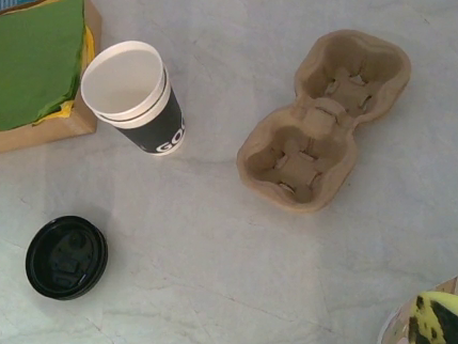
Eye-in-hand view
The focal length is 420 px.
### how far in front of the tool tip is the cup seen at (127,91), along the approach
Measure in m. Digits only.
0.363

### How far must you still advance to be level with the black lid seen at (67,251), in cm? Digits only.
31.3

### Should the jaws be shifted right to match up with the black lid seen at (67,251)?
Nope.

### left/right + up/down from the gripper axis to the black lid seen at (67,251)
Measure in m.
left: 0.146, down: 0.235

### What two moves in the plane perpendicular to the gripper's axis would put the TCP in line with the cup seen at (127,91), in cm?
left: 7.2, down: 6.2

